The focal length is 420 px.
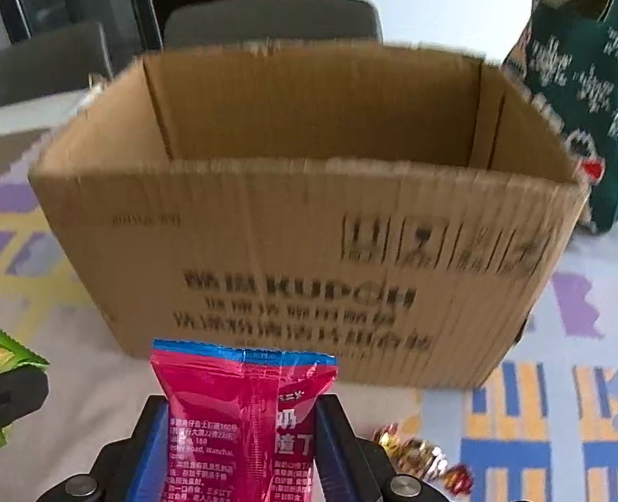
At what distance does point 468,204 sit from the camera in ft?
0.449

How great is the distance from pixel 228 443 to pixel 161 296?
11.1 centimetres

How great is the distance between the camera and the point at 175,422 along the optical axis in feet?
0.341

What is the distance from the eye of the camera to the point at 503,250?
0.486 feet

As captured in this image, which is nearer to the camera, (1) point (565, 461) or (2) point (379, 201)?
(2) point (379, 201)

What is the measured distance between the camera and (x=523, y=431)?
21.2 cm

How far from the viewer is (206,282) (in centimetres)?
18.4

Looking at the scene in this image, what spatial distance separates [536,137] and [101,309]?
0.245 metres

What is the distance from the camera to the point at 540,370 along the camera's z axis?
241 mm

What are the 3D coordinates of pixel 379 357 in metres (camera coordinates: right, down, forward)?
(0.038, 0.055, 0.214)

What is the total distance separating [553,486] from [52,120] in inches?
30.40

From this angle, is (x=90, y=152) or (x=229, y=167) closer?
(x=229, y=167)

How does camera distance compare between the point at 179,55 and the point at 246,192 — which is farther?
the point at 179,55

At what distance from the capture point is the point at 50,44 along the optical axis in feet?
2.360

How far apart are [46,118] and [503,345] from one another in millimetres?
724

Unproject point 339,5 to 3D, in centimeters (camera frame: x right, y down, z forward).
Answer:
(6.2, -39.2, 59.4)

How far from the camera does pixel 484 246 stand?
0.488 ft

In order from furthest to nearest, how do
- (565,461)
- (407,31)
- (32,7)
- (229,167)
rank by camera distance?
1. (32,7)
2. (407,31)
3. (565,461)
4. (229,167)

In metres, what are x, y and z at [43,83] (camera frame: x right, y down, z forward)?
(-0.565, -0.393, 0.748)

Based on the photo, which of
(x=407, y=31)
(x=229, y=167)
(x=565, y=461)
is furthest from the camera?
(x=407, y=31)

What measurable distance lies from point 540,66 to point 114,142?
1.046ft

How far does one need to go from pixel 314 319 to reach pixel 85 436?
0.524ft

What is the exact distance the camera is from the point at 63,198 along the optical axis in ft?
0.510
